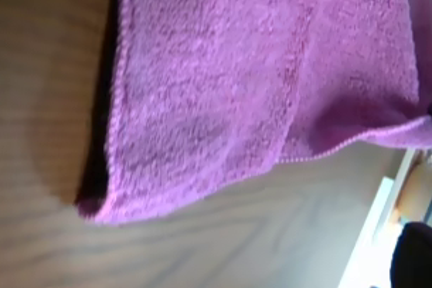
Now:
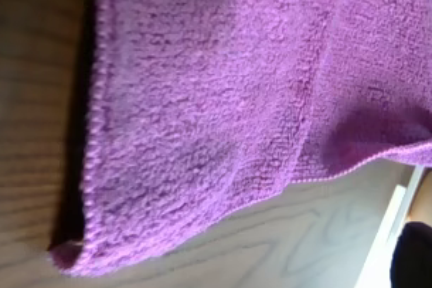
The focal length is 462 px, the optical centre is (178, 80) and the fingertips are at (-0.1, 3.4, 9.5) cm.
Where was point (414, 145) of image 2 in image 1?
[390, 128]
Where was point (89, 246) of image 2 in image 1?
[112, 195]
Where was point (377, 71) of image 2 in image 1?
[358, 62]
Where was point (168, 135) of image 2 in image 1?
[173, 111]
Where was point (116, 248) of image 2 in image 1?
[132, 200]
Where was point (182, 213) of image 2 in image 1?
[184, 176]
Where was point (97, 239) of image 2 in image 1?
[117, 189]
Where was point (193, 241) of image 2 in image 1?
[191, 210]
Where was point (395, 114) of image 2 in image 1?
[374, 101]
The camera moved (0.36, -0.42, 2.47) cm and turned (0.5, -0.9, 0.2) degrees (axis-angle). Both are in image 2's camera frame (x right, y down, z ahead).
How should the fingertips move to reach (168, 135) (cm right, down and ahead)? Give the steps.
Same point in image 1: (173, 111)
Lens distortion: small
With the camera's turn undone = (173, 111) rotated by (-0.5, 0.9, -0.2) degrees = (180, 115)
Disparity in y = 115 − 135 = -20 px
Pixels from centre = 115 − 80 = 35 px
Depth = (focal length × move down − pixels from centre × move ahead) / disparity = (462 × (-0.42) − 35 × 2.47) / (-20) = (-194.04 − 86.45) / (-20) = -280.49 / (-20) = 14.0 cm
Right of the camera = (x − centre x) × depth / focal length = (168 − 178) × 14.0 / 462 = -0.3 cm
Down from the camera = (y − centre y) × depth / focal length = (135 − 80) × 14.0 / 462 = 1.7 cm
From the fingertips = (right, down, depth) − fingertips = (-0.3, 1.7, 14.0) − (-0.1, 3.4, 9.5) = (-0.2, -1.7, 4.5) cm
Would the fingertips close on that exact spot? no
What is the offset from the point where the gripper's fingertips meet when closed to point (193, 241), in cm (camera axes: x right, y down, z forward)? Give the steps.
Same point in image 1: (191, 210)
Lens distortion: small
With the camera's turn undone = (191, 210) rotated by (-0.5, 0.9, -0.2) degrees = (199, 214)
Disparity in y = 214 − 241 = -27 px
Pixels from centre = 214 − 80 = 134 px
Depth = (focal length × move down − pixels from centre × move ahead) / disparity = (462 × (-0.42) − 134 × 2.47) / (-27) = (-194.04 − 330.98) / (-27) = -525.02 / (-27) = 19.4 cm
Right of the camera = (x − centre x) × depth / focal length = (193 − 178) × 19.4 / 462 = 0.6 cm
Down from the camera = (y − centre y) × depth / focal length = (241 − 80) × 19.4 / 462 = 6.8 cm
From the fingertips = (right, down, depth) − fingertips = (0.6, 6.8, 19.4) − (-0.1, 3.4, 9.5) = (0.7, 3.4, 9.9) cm
Would the fingertips close on that exact spot? no
